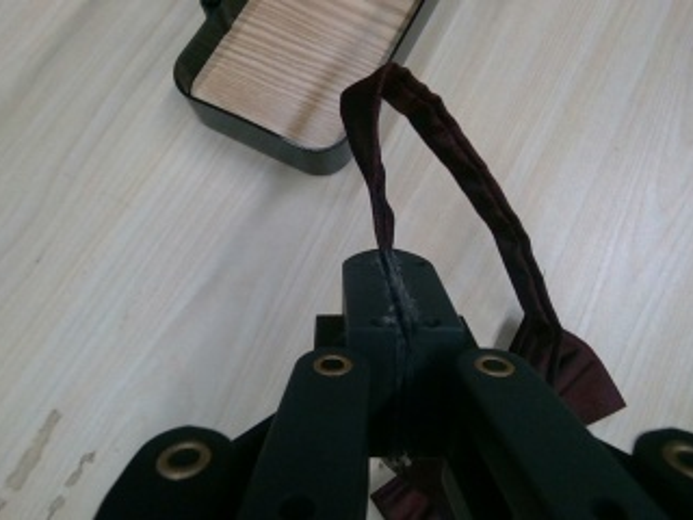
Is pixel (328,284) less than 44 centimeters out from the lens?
yes
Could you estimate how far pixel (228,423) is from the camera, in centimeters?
Roughly 22 centimeters.
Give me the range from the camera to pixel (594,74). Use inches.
Depth: 10 inches.
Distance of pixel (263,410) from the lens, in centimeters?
Looks like 22 centimeters.
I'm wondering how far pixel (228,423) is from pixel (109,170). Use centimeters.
Roughly 15 centimeters in a straight line.
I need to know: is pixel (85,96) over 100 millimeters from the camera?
yes
